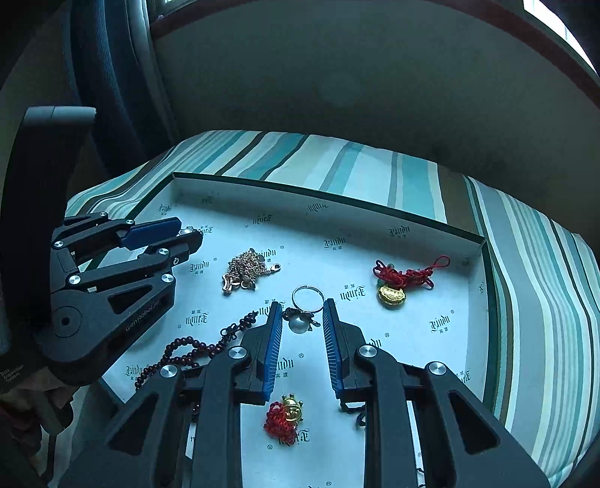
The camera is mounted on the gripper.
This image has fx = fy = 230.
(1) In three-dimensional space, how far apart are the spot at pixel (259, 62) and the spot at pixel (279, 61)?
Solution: Somewhere around 5.9 cm.
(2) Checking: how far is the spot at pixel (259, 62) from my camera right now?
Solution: The spot at pixel (259, 62) sits about 44.7 cm away.
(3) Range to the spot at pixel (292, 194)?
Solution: 19.5 cm.
